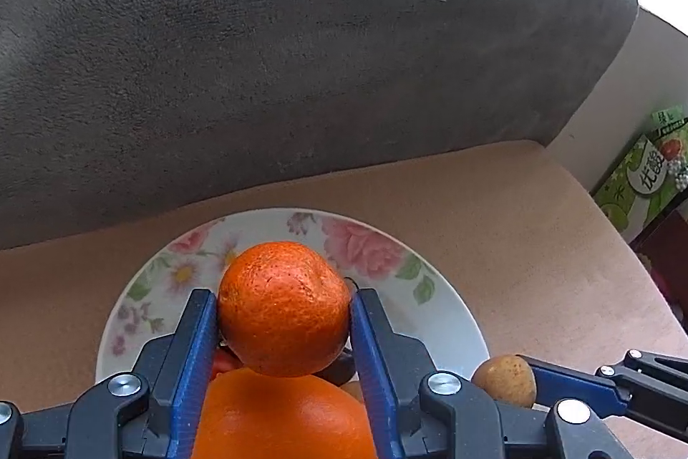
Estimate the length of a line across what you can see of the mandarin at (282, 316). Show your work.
True span: about 3.9 cm
Endpoints: (277, 377), (289, 241)
Apparent span = sqrt((289 - 277)^2 + (377 - 241)^2) = 137 px
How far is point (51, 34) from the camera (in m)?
0.124
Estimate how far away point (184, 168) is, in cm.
20.0
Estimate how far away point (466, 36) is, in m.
0.227
